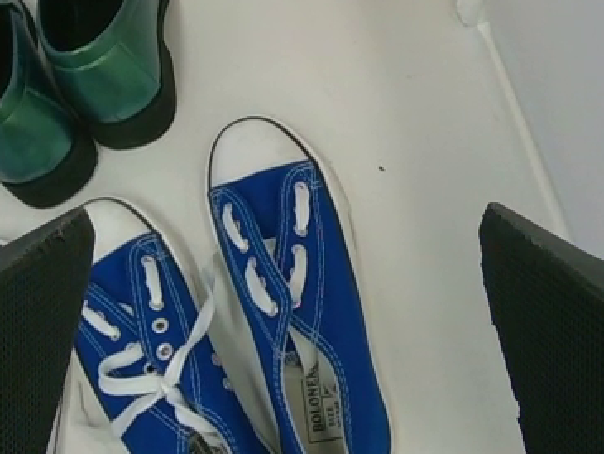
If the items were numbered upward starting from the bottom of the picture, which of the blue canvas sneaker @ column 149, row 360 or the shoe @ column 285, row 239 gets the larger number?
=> the shoe
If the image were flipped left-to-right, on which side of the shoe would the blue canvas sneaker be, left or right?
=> right
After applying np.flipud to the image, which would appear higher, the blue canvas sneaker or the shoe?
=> the blue canvas sneaker
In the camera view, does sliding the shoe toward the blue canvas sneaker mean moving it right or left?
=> left
